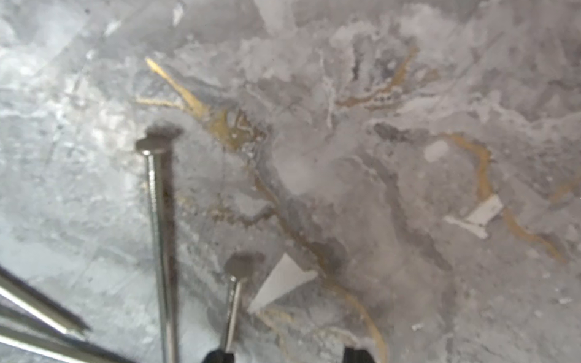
Along the viewing direction, how far away is point (22, 317)? Report lengths in inches. Approximately 4.1in.
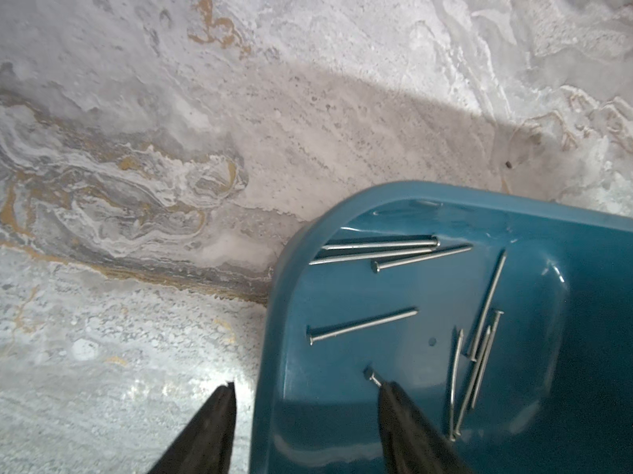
Along the viewing direction, how far away is the marble desktop at (98, 164)? Report lengths in inches. Approximately 4.4in.
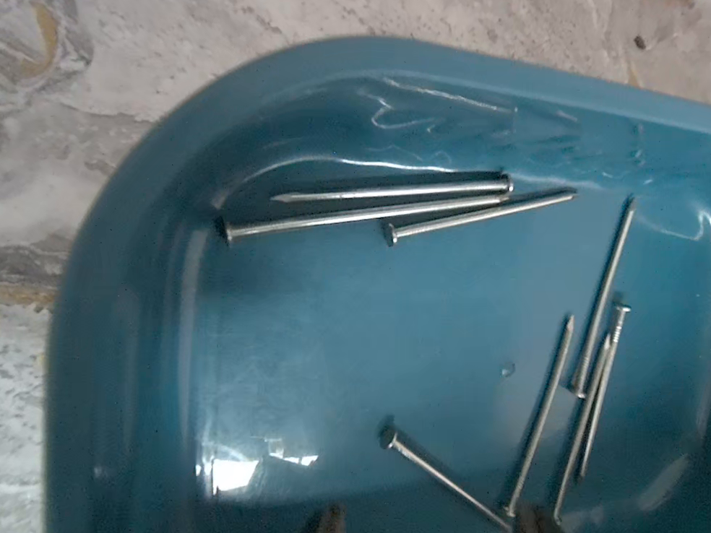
Along the viewing direction, how far away is point (22, 33)? Report lengths in inches. Approximately 4.6in.
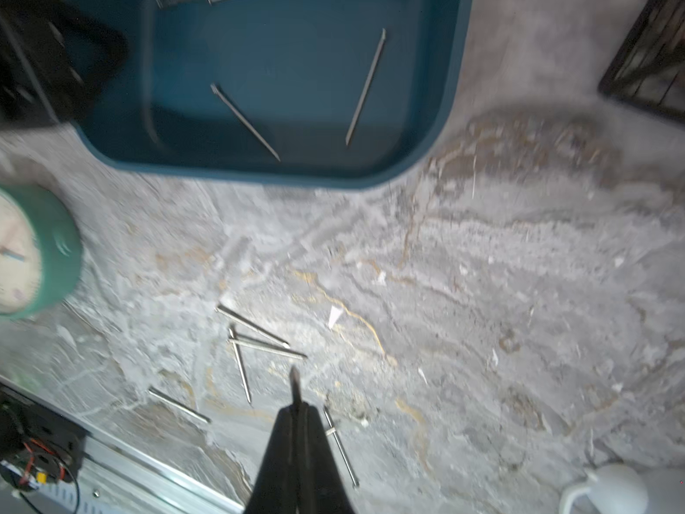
Along the viewing direction, how far away is point (233, 45)? Report lengths in inches. Approximately 8.5in.
